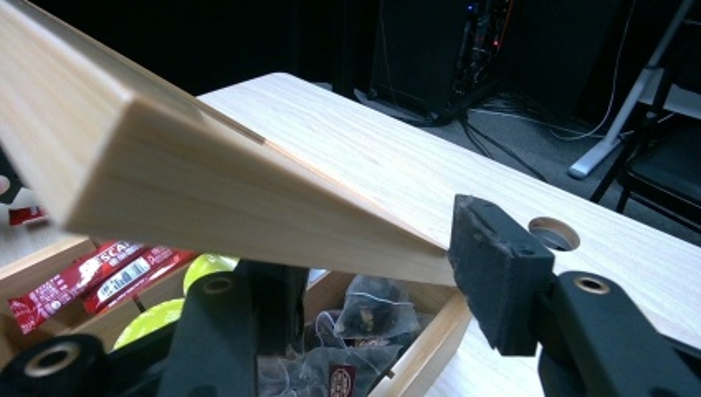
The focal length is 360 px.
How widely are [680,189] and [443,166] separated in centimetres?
75.1

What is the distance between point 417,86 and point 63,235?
160.4 cm

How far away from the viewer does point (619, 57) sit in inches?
66.22

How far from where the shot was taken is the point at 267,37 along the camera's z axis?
1.50 meters

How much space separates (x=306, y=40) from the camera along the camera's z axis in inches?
66.92

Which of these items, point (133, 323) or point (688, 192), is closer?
point (133, 323)

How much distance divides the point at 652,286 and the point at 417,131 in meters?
0.32

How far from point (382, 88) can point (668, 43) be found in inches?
46.50

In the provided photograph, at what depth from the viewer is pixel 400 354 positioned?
0.704ft

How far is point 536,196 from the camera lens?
42.5cm

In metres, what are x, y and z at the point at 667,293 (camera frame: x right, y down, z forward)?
(0.285, 0.086, 0.321)

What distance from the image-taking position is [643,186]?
88.9cm

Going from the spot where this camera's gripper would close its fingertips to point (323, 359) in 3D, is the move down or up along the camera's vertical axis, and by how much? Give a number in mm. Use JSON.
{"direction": "down", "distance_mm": 83}

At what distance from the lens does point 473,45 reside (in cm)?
172.7

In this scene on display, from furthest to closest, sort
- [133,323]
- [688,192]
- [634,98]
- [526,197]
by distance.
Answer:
[634,98] > [688,192] > [526,197] > [133,323]

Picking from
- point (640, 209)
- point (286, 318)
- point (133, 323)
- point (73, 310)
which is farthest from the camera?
point (640, 209)

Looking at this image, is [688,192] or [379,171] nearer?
[379,171]

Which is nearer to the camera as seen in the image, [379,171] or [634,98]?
[379,171]

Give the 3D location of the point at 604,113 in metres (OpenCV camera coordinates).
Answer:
(1.301, -0.434, 1.822)

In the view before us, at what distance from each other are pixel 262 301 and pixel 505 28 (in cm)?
223.1

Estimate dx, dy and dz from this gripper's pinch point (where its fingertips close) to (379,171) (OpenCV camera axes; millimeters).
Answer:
(28, -40, 335)

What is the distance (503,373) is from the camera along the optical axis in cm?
25.9

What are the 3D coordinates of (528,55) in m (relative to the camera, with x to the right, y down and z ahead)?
(0.937, -0.750, 1.877)

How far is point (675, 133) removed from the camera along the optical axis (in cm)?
100.0

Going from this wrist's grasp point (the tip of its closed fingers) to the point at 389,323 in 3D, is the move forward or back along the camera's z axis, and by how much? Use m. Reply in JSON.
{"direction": "forward", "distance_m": 0.109}

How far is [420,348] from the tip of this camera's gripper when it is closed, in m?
0.11

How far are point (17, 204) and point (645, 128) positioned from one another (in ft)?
3.98
